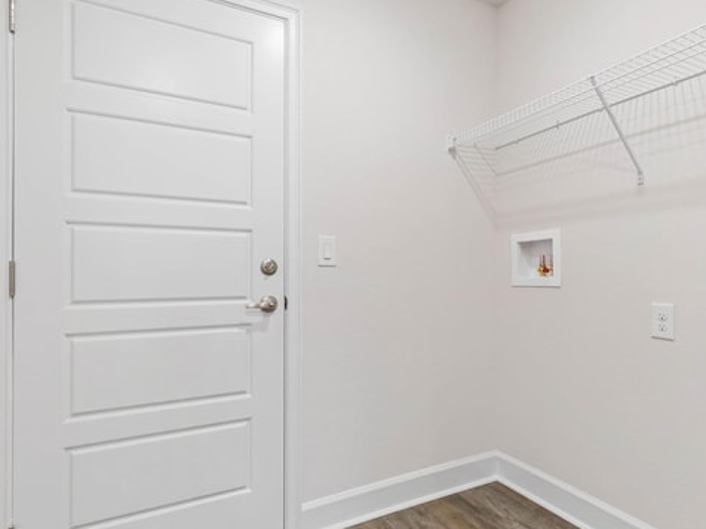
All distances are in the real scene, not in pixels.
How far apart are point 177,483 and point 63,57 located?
58.1 inches

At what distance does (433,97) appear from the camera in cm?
218

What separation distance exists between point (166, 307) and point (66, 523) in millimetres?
737

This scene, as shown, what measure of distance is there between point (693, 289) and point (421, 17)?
1655mm

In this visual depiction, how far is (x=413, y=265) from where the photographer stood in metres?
2.11

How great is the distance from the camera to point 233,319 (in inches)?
70.1

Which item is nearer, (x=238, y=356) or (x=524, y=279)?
(x=238, y=356)

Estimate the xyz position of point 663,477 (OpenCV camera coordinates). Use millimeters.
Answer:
(1093, 752, 1511)

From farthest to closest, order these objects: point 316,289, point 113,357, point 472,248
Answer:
point 472,248 → point 316,289 → point 113,357

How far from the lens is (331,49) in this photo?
6.40 ft

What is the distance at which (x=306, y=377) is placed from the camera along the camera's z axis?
74.4 inches

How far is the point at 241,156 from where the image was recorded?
180cm

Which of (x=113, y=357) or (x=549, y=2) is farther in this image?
(x=549, y=2)

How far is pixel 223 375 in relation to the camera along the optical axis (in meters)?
1.77

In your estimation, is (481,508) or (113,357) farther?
(481,508)

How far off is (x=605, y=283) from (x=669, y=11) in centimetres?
99

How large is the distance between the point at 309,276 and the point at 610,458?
1390 millimetres

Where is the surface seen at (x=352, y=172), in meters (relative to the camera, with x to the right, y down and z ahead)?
(0.00, -0.39, 1.99)

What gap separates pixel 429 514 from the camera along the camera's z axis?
198cm

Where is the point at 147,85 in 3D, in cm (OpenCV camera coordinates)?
(-70, -62, 167)

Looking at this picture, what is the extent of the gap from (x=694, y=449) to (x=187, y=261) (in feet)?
6.09

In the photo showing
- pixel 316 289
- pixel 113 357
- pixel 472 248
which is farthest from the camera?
pixel 472 248

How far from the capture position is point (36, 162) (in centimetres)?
155
